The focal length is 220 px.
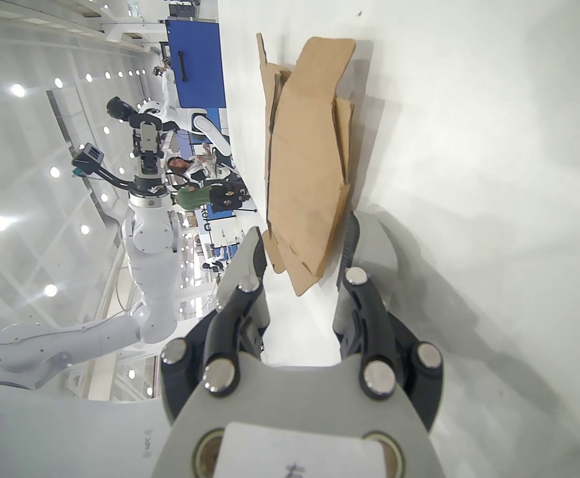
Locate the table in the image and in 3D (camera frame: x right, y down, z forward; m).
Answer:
(453, 113), at (0.052, -0.039, 0.071)

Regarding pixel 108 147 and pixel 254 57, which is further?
pixel 108 147

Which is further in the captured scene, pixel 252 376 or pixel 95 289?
pixel 95 289

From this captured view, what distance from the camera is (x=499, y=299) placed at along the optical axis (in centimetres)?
6.7

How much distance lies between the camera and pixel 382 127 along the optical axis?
0.327 feet

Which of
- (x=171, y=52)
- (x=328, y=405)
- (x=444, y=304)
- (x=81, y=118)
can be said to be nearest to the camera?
(x=328, y=405)

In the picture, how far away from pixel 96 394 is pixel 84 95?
6.184 metres

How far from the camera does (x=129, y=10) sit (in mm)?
4338

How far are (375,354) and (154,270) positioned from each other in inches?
21.69

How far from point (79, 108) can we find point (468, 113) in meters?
7.175

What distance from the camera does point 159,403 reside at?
363 millimetres

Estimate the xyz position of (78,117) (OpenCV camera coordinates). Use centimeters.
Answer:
(-493.6, -253.2, 442.1)

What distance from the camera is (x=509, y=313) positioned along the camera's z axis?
0.065 meters

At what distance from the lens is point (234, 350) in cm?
6.4

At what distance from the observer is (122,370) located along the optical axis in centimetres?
390.9

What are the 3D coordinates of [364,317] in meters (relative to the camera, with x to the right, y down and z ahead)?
(0.022, 0.029, 0.071)

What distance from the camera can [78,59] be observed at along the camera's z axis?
14.058ft

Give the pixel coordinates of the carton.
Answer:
[308, 159]

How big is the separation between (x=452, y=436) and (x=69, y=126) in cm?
688.4
